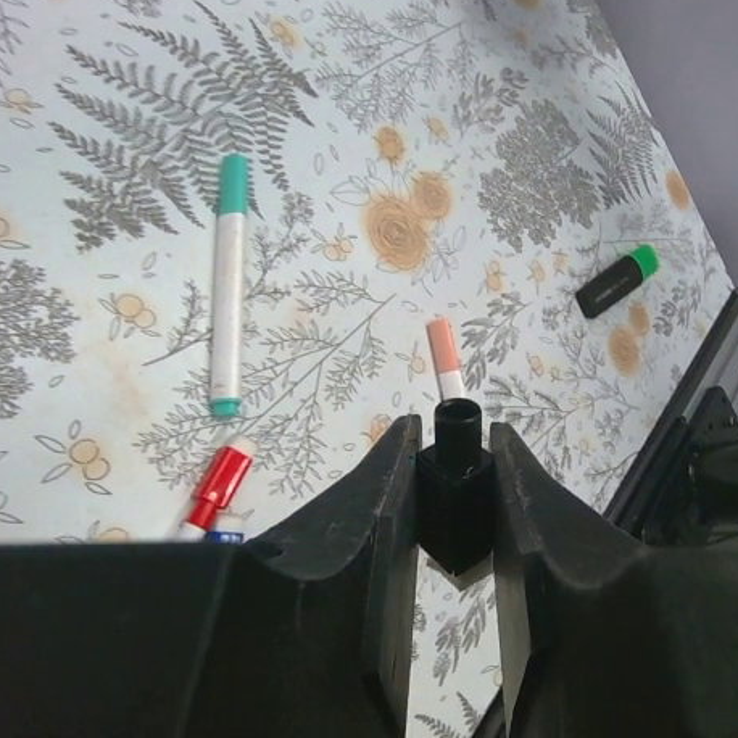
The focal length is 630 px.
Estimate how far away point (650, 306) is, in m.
0.54
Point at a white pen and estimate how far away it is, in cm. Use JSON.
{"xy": [228, 269], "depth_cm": 28.3}
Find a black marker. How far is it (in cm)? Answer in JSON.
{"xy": [637, 266], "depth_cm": 50.3}
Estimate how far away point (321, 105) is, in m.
0.34
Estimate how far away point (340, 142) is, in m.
0.35
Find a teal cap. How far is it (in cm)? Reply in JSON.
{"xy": [236, 165], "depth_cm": 29.4}
